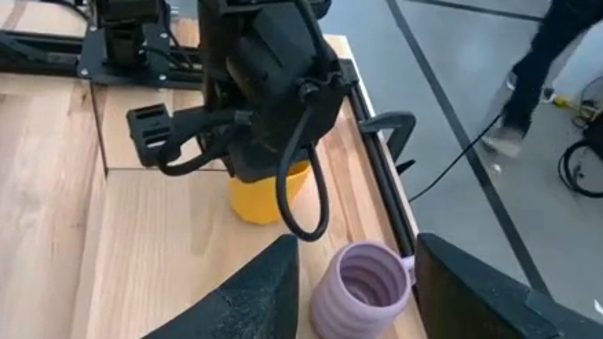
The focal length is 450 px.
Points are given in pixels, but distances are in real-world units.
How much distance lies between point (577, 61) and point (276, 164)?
2.693 metres

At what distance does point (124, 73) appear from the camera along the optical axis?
26.50 inches

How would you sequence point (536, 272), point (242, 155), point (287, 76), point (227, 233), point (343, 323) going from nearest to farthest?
1. point (287, 76)
2. point (242, 155)
3. point (343, 323)
4. point (227, 233)
5. point (536, 272)

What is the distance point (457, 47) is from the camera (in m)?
2.695

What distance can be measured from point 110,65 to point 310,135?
0.484 m

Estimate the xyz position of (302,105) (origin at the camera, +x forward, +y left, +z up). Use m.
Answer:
(0.285, -0.001, 0.041)

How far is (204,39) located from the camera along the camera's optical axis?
0.320 metres

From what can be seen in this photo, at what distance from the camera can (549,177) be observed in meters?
2.098

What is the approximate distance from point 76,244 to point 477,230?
1.607 metres

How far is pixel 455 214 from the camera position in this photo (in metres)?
1.819

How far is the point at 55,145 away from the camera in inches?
23.28

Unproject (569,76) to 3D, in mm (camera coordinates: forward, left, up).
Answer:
(2524, -1560, 541)

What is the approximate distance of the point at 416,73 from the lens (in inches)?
94.93

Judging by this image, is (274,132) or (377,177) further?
(377,177)

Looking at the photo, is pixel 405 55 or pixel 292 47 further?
pixel 405 55

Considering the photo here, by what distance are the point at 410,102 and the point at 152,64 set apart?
5.717 ft

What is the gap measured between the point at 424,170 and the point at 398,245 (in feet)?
4.612

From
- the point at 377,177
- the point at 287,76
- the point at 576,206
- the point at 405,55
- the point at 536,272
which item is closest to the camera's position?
the point at 287,76

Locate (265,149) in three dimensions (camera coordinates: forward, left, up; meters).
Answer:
(0.356, 0.028, 0.016)

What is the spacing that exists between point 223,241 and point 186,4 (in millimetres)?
2166

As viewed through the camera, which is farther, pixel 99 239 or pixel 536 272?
pixel 536 272

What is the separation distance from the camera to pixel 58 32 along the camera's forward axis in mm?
719

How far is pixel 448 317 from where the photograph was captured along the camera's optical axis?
8.4cm
